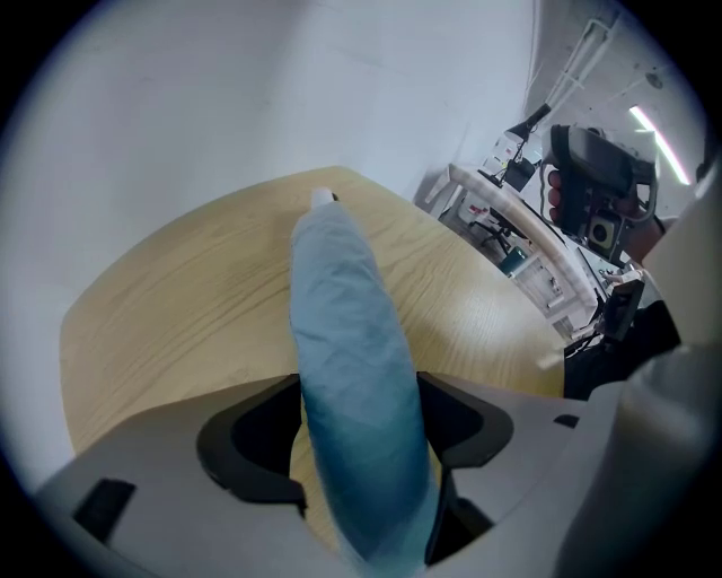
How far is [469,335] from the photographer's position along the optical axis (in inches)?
6.48

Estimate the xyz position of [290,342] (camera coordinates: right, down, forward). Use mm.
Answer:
(-55, 42, 127)

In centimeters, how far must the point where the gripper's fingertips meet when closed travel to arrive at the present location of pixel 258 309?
10.5

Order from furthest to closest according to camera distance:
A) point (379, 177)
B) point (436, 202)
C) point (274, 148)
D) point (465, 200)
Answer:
1. point (465, 200)
2. point (436, 202)
3. point (379, 177)
4. point (274, 148)

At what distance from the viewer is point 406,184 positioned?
2.144 ft

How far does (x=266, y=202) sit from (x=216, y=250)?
10.7 centimetres

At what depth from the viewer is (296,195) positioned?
241 millimetres

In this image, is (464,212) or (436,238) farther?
(464,212)

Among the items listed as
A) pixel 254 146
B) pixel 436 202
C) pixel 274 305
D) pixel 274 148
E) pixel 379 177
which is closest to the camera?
pixel 274 305

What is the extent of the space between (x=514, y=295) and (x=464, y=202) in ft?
6.43

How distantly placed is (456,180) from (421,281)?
2.400 ft

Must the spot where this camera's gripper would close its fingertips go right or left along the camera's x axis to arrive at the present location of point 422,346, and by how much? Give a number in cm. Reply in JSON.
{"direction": "right", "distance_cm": 5.0}

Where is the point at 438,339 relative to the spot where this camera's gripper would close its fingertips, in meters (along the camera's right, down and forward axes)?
(0.069, -0.004, 0.045)

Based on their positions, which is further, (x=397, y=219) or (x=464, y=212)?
(x=464, y=212)

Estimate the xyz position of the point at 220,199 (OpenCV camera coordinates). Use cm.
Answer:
(-21.6, -14.1, 20.4)

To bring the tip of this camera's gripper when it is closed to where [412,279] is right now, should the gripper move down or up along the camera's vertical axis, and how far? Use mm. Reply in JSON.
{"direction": "up", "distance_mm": 65}

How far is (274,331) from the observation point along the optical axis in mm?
129

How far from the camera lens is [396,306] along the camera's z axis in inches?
6.55

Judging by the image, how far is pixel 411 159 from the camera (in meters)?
0.54

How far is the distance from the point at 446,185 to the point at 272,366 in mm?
901

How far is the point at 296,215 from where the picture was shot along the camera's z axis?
21.4 cm

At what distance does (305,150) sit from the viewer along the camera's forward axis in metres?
0.26

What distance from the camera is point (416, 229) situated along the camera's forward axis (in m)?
0.25

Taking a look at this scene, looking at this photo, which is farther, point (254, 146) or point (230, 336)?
point (254, 146)

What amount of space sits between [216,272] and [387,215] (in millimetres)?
244

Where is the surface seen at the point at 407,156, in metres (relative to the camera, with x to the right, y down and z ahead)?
(0.173, -0.476, 0.507)

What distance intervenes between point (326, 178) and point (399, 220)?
0.17 m
